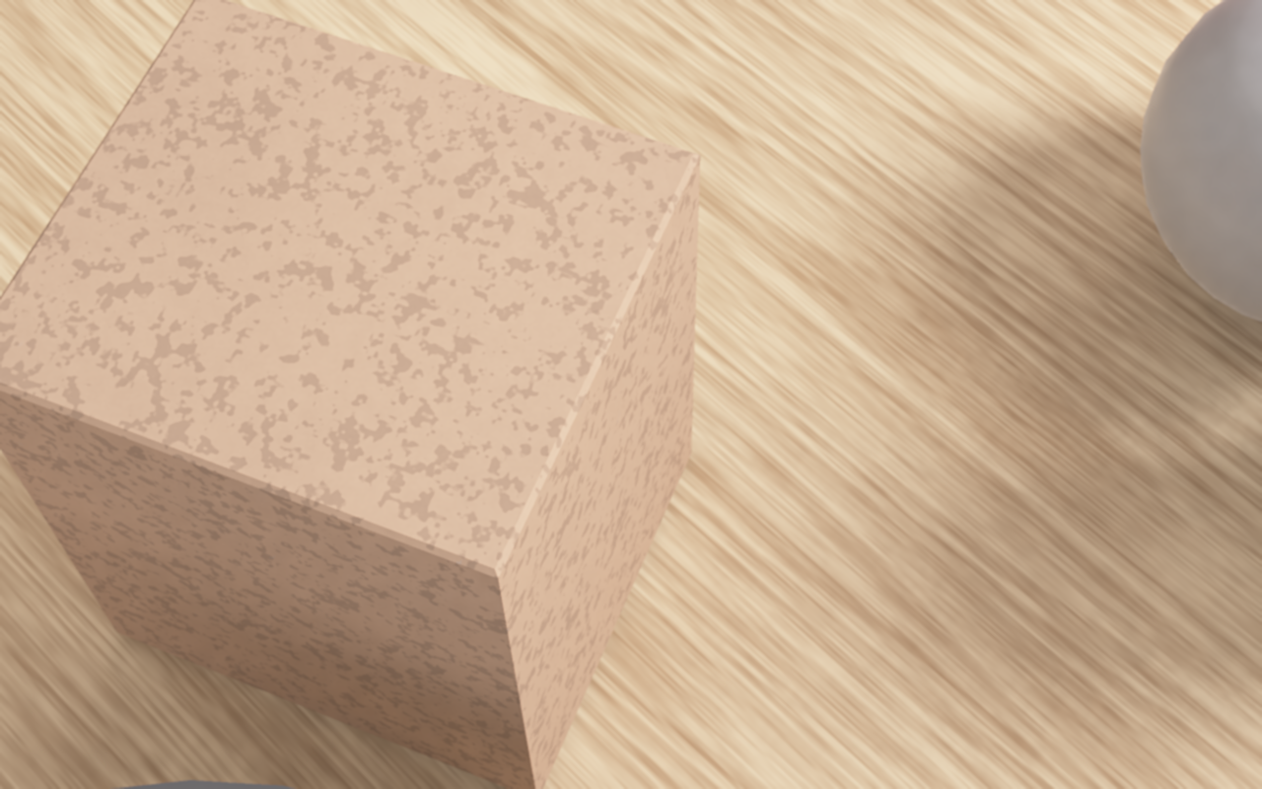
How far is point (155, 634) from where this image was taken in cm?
34.7

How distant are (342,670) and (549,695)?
0.110 ft

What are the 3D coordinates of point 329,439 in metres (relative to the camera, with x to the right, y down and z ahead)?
(-0.040, 0.006, 0.266)

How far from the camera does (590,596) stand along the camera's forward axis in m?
0.323

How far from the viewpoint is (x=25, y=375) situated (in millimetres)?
272

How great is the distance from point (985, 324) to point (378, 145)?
14.4 cm

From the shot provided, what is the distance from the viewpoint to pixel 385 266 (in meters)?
0.279

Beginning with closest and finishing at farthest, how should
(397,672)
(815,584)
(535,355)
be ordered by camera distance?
(535,355), (397,672), (815,584)

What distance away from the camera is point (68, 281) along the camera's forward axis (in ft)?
0.915

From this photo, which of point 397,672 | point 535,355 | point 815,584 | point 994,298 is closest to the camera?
point 535,355

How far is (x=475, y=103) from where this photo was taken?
11.52 inches

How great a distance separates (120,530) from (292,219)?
58 mm

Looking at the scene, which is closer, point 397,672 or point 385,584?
point 385,584

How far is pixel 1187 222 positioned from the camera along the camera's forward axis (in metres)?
0.354

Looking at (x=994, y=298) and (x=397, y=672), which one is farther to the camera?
(x=994, y=298)

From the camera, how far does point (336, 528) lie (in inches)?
10.44

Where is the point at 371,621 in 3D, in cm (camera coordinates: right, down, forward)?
(-3.8, 3.3, 29.3)

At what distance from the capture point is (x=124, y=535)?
1.001 ft

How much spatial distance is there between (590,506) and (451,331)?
0.130ft

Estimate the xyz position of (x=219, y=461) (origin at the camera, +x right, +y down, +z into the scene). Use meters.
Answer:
(-0.054, 0.009, 0.265)

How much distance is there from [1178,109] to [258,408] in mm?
176
